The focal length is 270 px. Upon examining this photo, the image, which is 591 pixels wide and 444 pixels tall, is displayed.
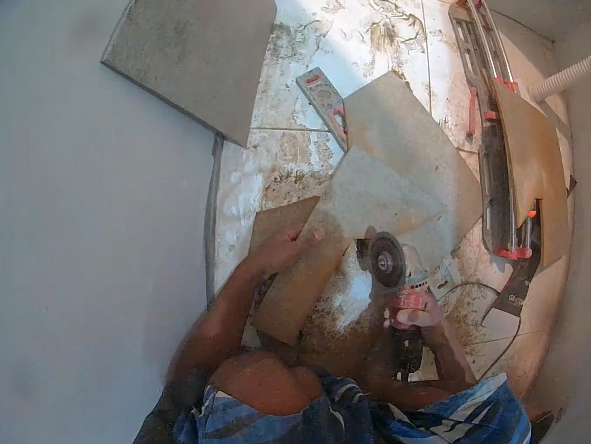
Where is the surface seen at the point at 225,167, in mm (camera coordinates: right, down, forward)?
(-153, -117, 559)

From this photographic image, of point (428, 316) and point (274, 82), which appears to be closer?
point (428, 316)

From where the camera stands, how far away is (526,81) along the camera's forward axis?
0.491 m

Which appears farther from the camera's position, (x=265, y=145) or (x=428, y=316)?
(x=265, y=145)

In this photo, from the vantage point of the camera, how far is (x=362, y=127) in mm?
499

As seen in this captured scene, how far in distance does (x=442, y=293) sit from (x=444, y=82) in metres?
0.513

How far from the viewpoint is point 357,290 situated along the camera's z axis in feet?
1.815

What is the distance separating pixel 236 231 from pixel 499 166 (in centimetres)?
65.2

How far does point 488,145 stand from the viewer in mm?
506

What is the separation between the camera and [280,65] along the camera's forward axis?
546 mm

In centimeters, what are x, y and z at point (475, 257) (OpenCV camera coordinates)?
(42.8, 8.4, 52.8)

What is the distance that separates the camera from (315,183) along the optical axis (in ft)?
1.799

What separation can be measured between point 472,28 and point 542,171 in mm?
453

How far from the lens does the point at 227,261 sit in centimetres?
57.6

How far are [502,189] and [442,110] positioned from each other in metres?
0.251

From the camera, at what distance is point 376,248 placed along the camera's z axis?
420mm

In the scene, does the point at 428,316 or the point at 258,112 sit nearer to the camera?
the point at 428,316

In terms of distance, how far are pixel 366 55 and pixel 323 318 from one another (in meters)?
0.618

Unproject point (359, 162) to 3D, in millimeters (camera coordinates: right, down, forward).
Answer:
(120, -114, 491)

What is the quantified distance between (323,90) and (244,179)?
0.254m

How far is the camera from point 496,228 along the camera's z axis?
521mm
